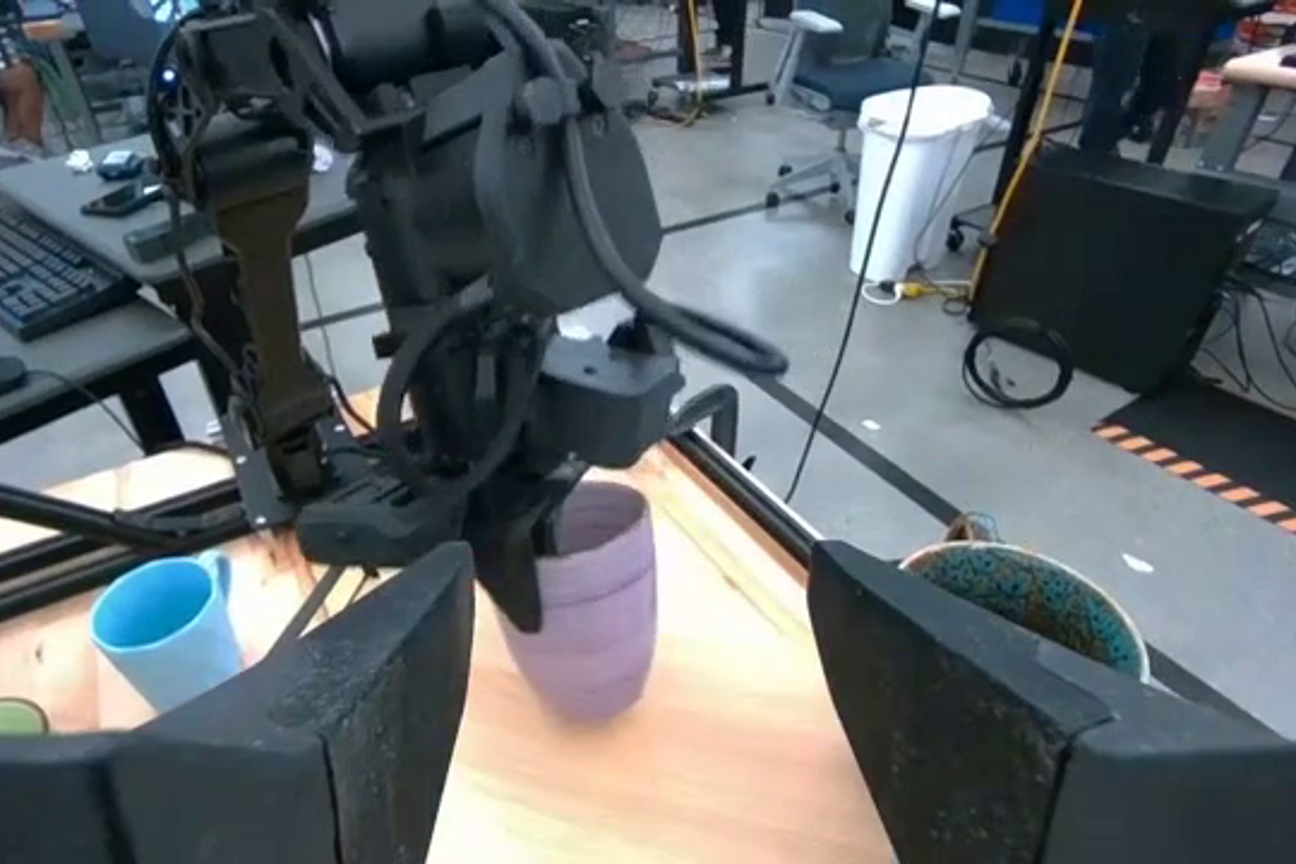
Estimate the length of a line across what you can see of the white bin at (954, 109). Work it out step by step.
Actual span ≈ 62.1 cm
Edge pixels: (915, 263), (927, 88)
Span in the image = √((927 - 915)² + (263 - 88)²) = 175 px
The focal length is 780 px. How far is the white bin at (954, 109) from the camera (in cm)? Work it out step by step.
Depth = focal length × actual span / span in the image = 780 × 62.1 / 175 = 276.8 cm
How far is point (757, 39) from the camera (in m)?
4.741
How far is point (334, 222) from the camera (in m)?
1.014
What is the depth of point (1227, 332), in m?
2.510
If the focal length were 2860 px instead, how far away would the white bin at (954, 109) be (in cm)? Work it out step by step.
Depth = focal length × actual span / span in the image = 2860 × 62.1 / 175 = 1014.9 cm
